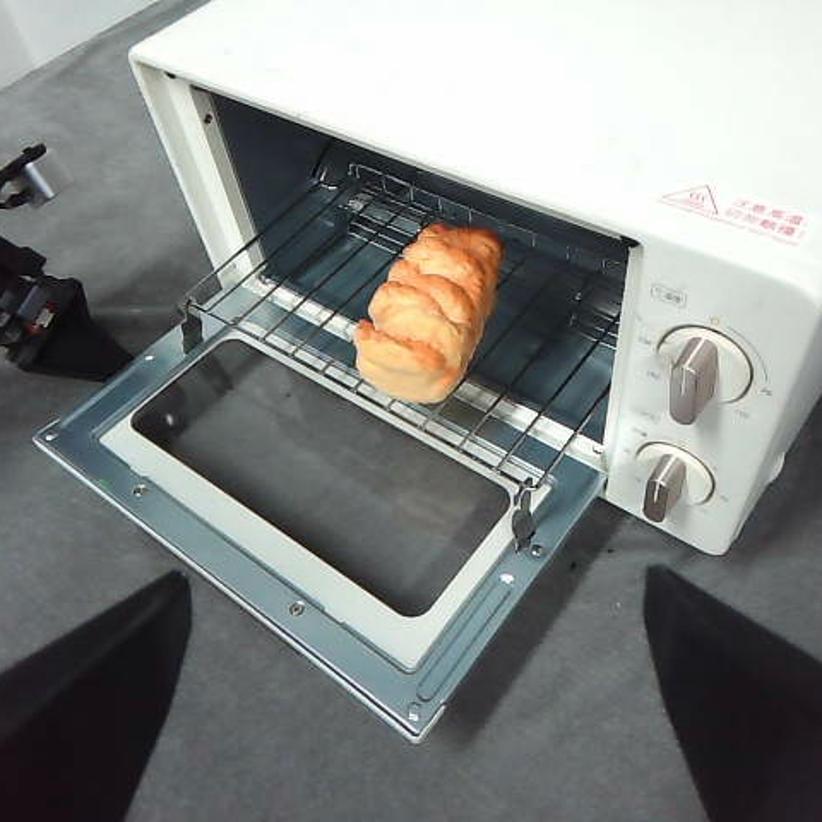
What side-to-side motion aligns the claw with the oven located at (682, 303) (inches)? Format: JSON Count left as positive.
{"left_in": -3.9}
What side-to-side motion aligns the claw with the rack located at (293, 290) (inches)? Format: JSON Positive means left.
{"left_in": 3.2}
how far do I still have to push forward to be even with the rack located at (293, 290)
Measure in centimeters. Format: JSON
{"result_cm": 40.7}
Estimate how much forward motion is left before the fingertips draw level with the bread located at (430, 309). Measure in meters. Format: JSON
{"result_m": 0.263}
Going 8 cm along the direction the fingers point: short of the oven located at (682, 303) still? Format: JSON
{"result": true}
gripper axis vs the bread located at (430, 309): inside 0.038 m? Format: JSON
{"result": true}
